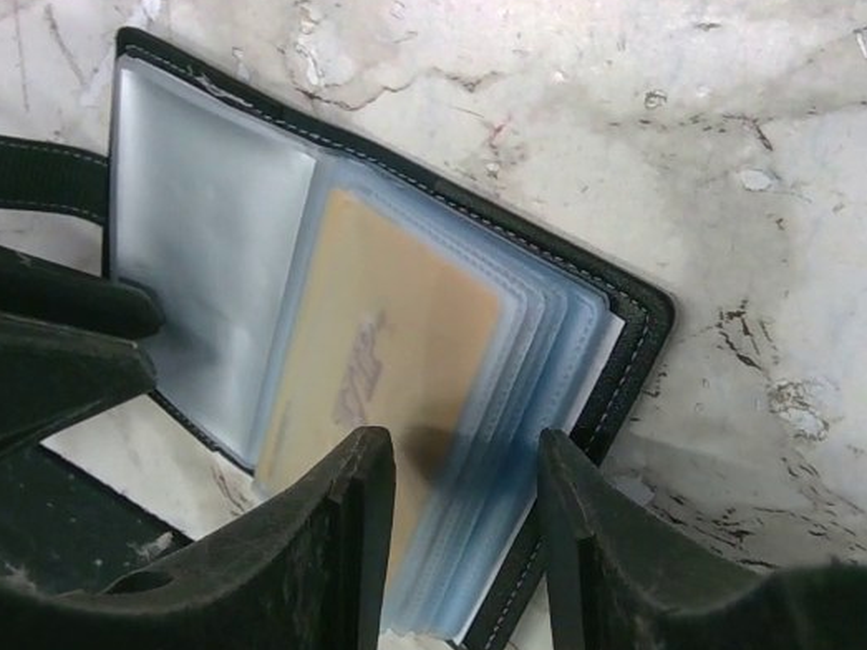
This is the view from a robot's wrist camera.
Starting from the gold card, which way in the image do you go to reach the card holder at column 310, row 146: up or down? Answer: up
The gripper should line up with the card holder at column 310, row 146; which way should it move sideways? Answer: left
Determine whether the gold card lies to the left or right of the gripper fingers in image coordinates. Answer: left
